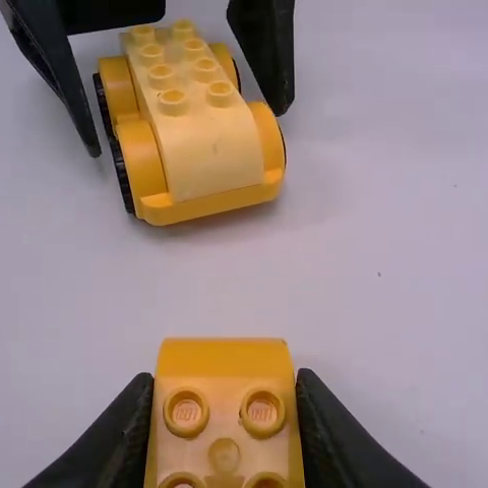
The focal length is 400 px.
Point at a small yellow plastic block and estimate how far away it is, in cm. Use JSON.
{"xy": [224, 427], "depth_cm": 8.2}
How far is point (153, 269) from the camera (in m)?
0.14
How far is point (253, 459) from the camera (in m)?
0.08
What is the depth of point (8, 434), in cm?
10.6
